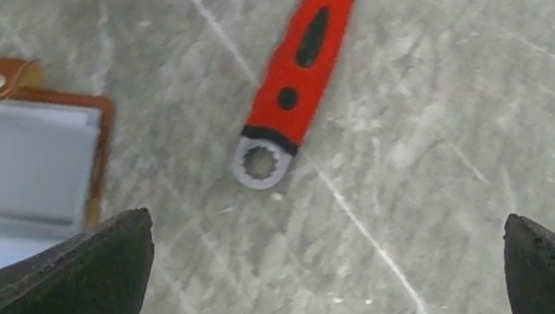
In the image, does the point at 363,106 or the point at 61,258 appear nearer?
the point at 61,258

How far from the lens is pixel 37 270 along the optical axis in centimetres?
10.9

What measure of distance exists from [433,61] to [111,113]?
196 mm

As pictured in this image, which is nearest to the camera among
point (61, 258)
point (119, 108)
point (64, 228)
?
point (61, 258)

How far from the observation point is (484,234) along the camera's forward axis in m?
0.353

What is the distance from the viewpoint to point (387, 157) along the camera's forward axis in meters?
0.362

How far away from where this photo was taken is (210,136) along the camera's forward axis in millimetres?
365

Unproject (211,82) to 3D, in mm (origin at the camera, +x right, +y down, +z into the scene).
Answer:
(-38, -44, 371)

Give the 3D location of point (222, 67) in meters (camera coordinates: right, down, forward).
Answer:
(-0.031, -0.054, 0.373)

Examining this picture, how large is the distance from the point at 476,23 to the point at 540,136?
83 millimetres

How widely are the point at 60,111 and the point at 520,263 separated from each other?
0.957ft

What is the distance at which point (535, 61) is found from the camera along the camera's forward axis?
37.4cm

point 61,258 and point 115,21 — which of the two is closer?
point 61,258

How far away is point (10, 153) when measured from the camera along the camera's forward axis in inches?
13.84

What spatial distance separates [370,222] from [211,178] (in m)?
0.095

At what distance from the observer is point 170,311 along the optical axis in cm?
34.6

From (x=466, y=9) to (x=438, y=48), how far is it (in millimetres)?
34

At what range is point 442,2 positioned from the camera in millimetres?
381

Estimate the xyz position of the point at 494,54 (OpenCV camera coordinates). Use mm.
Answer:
(138, -65, 375)

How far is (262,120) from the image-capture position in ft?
1.156

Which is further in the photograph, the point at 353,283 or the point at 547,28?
the point at 547,28

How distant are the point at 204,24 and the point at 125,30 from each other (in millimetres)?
47

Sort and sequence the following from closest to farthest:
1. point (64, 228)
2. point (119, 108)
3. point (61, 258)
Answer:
point (61, 258) → point (64, 228) → point (119, 108)
